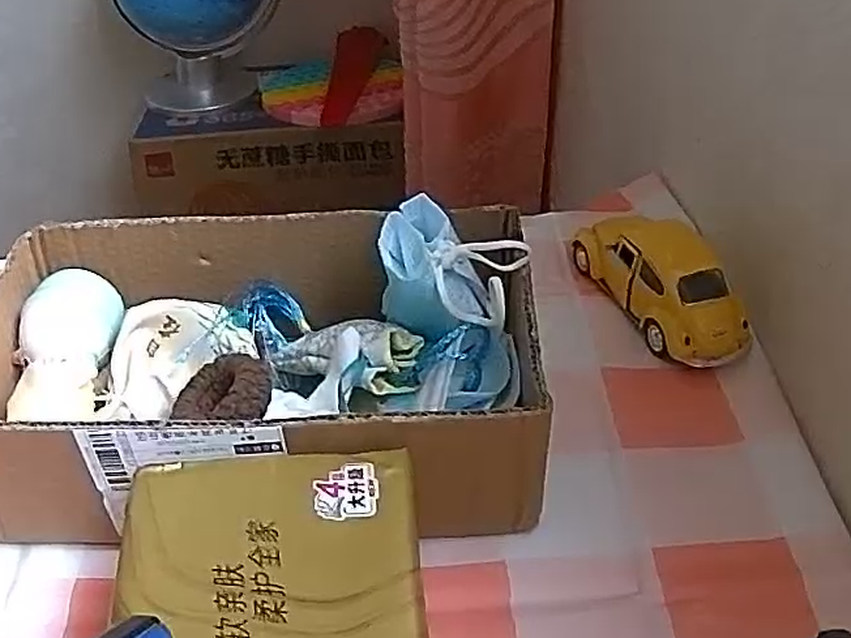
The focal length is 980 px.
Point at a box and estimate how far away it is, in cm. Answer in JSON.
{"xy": [29, 480], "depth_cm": 33.2}
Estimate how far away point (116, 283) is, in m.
0.429
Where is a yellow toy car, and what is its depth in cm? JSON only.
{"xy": [659, 269], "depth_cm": 45.3}
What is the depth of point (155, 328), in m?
0.383
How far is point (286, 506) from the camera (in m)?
0.299
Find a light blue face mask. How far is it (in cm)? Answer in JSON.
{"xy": [435, 292], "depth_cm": 37.2}
